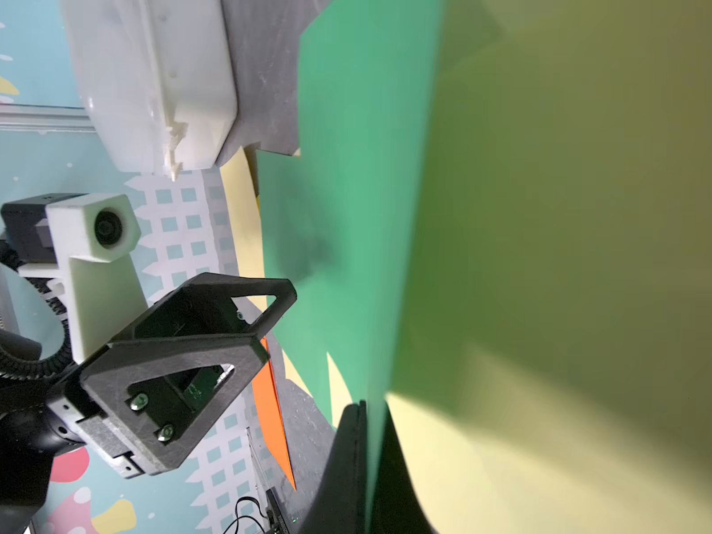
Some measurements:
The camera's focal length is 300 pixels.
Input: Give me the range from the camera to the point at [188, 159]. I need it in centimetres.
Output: ~44.0 cm
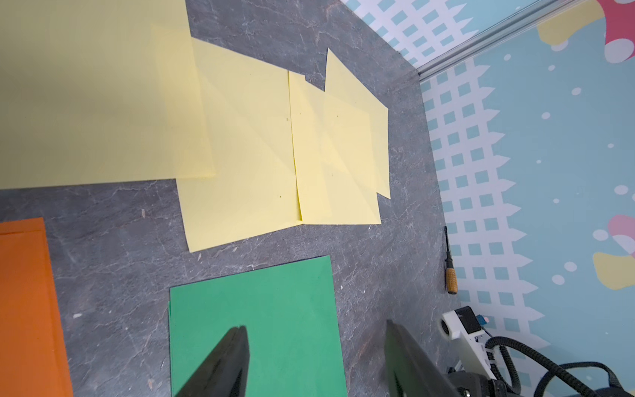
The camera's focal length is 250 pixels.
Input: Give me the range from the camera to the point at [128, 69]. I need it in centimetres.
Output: ~19.7 cm
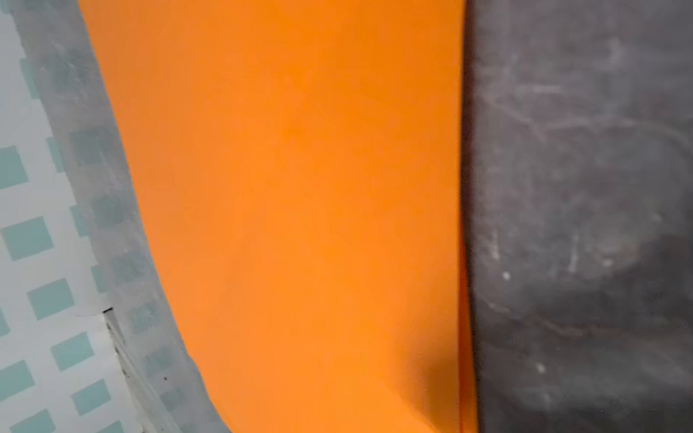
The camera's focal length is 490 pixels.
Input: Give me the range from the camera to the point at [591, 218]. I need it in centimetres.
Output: ~6.1 cm
